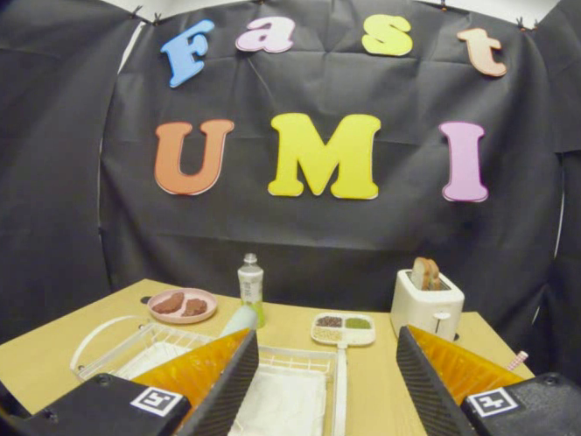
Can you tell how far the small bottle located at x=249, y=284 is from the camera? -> 0.652 m.
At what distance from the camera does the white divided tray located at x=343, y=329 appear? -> 0.637 m.
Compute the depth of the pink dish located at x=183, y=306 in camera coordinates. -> 0.729 m.
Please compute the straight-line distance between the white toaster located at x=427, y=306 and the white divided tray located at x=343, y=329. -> 0.229 m.
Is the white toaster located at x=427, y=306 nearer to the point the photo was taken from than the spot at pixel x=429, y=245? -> Yes.
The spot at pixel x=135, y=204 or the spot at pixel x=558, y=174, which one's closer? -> The spot at pixel x=558, y=174.
